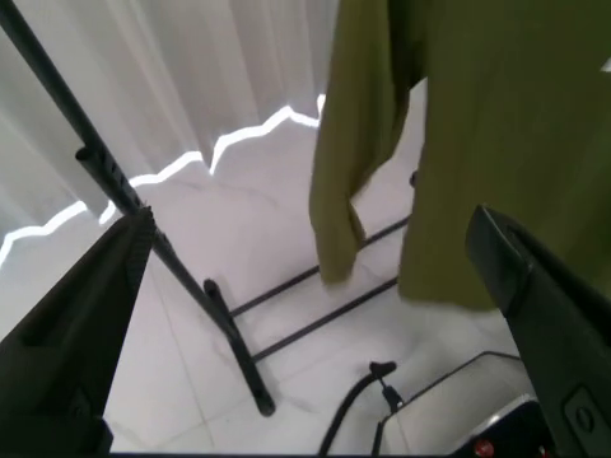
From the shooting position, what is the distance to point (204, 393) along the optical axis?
1034 millimetres

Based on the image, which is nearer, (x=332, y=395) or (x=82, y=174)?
(x=332, y=395)

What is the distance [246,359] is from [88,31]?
912mm

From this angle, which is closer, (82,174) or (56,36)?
(56,36)

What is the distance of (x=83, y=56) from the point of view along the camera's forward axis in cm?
102.9

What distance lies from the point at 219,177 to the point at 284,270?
43.2 cm

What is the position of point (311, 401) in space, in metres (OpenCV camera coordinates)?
(0.013, 0.421, 1.011)

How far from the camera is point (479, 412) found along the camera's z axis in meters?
0.743

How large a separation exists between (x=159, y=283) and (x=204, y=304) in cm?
42.1

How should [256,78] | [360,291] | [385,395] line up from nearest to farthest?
[385,395] → [360,291] → [256,78]

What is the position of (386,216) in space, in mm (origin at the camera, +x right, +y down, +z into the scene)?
(243, -36, 1283)

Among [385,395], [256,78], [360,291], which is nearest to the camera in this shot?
[385,395]

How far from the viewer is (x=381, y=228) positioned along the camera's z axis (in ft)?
4.140

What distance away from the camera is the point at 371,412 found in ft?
3.255

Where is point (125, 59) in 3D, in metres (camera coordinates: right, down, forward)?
(-0.488, -0.461, 1.092)

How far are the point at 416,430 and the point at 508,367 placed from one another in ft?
0.689

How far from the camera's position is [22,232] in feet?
4.363

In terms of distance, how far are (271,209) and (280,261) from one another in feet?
0.632

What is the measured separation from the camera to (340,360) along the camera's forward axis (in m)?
1.061

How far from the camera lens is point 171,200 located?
1377 mm

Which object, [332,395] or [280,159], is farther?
[280,159]

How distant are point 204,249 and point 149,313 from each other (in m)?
0.246

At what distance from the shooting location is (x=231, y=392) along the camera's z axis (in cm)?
103.2
